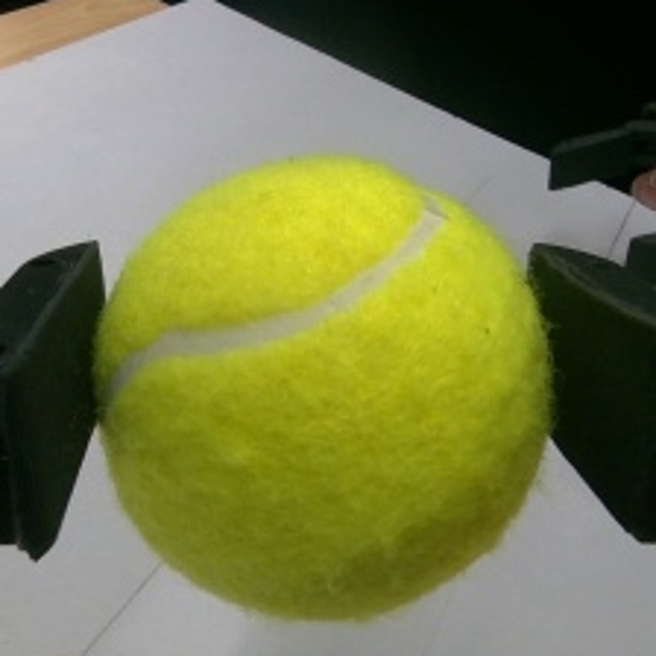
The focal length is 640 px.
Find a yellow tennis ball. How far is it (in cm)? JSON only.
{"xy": [326, 388], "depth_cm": 7.4}
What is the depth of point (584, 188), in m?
0.467
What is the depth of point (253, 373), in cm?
7.5
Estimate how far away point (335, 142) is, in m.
0.444
